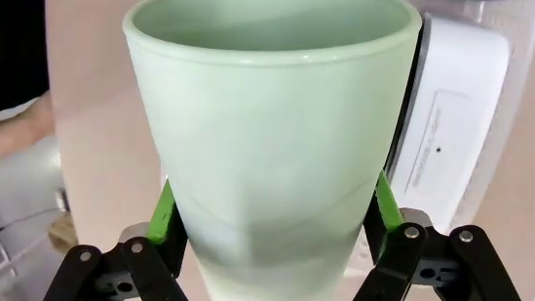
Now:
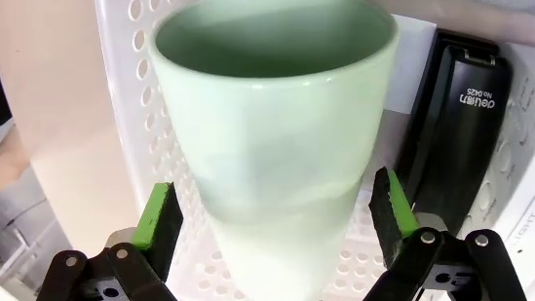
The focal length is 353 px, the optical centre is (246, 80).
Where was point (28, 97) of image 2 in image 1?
[69, 63]
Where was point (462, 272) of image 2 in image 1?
on the gripper
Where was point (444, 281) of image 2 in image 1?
on the gripper
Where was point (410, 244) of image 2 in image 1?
on the gripper
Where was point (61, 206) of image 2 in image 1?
[74, 170]
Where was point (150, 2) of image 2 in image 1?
out of view
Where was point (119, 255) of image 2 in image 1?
on the gripper
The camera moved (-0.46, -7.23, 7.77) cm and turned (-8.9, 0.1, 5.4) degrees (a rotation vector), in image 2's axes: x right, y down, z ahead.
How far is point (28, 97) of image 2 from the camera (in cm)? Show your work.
Match in image 1: (69, 63)
Lens distortion: too large to triangulate
Estimated depth ≈ 28.0 cm
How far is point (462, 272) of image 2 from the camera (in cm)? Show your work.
Match in image 1: it moves with the camera, so can't triangulate
Estimated depth ≈ 8.1 cm
